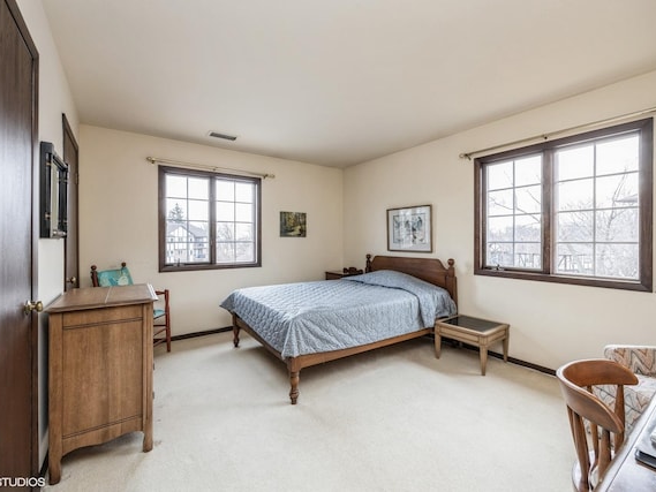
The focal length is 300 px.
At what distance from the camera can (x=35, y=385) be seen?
4.77 ft

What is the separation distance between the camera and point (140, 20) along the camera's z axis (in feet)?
5.94

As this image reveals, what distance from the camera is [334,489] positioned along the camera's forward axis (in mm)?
1574

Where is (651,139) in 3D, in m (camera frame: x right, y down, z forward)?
(2.54, -0.83, 2.46)

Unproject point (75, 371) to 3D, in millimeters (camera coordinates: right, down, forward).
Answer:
(-1405, 698, 1638)

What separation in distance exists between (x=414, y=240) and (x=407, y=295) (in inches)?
41.4

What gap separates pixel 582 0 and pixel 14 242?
3.06 metres

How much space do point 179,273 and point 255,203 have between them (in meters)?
1.49

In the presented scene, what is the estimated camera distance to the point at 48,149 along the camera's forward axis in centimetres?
168

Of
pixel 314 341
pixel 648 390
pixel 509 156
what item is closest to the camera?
pixel 648 390

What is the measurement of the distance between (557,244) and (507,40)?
198 centimetres

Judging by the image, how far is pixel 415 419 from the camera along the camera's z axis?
2212 mm

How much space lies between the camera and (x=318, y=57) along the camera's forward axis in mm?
2196

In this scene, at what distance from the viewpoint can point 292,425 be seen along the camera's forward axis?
6.94 ft

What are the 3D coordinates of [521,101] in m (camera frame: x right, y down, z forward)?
(1.85, -1.38, 2.96)

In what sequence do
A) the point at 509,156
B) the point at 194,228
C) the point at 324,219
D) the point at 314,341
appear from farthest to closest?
the point at 324,219 > the point at 194,228 > the point at 509,156 > the point at 314,341

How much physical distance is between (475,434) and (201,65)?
10.7ft

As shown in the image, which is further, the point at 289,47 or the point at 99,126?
the point at 99,126

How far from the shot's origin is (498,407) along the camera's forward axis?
239cm

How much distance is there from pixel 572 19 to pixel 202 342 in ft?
14.6

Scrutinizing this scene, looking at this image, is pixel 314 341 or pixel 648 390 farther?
pixel 314 341

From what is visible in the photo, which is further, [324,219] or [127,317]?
[324,219]

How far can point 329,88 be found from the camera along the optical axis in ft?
8.65
